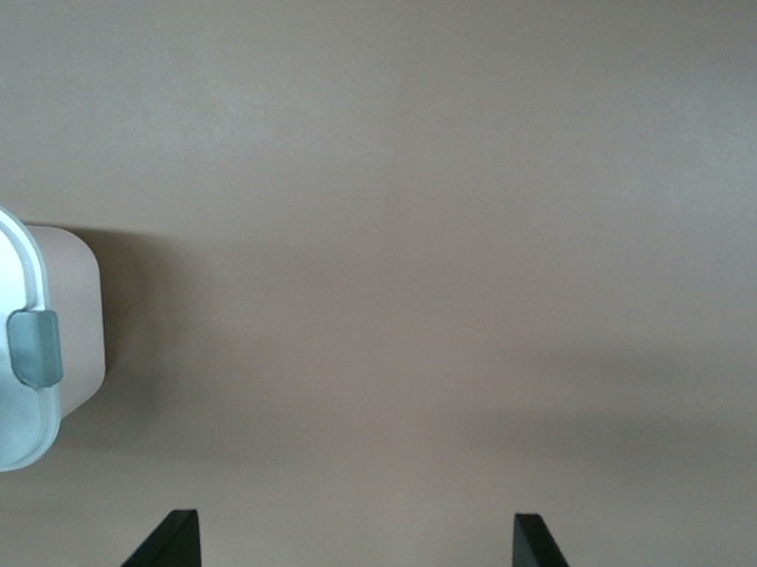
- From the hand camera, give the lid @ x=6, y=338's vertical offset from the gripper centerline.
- Up: 0.022 meters
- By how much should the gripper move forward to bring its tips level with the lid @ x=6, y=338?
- About 0.290 meters
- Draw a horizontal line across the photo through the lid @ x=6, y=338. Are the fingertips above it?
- No
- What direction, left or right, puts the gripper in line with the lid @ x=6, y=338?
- Left
